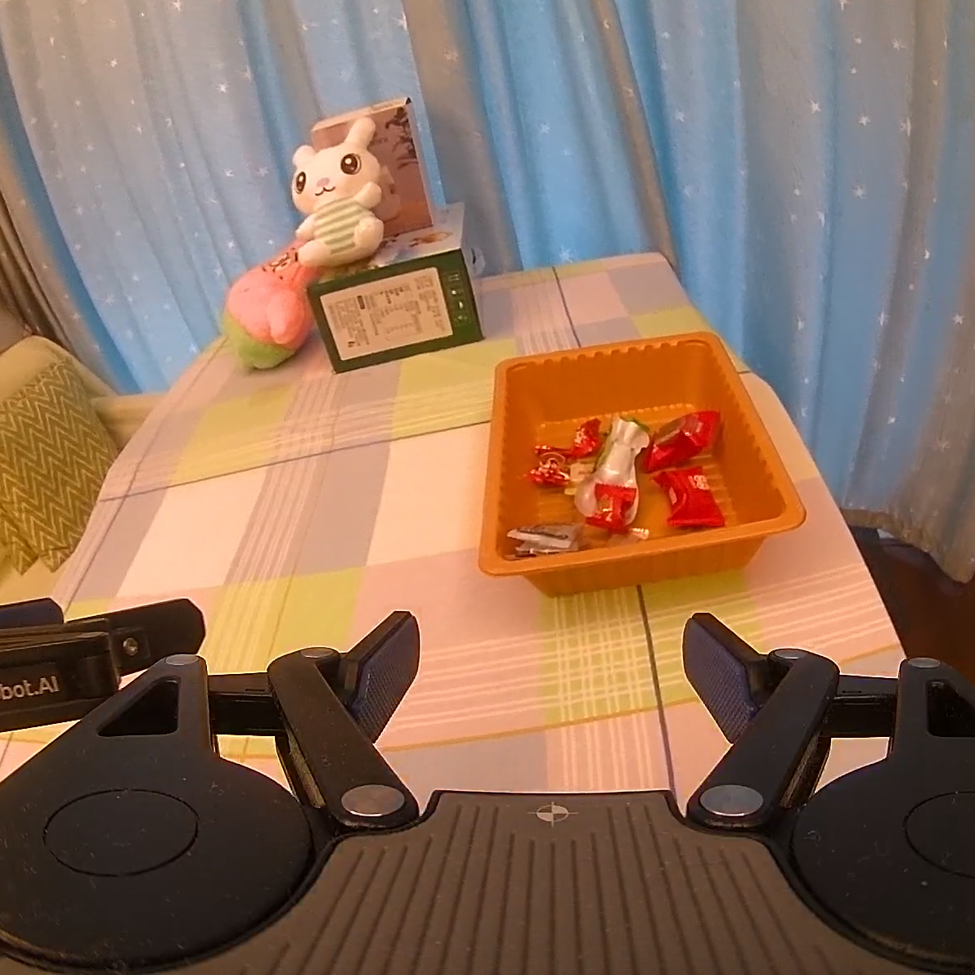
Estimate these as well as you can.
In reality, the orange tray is 21.7 cm wide.
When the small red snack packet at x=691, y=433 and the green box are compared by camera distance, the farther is the green box.
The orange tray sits 59.3 cm from the camera.
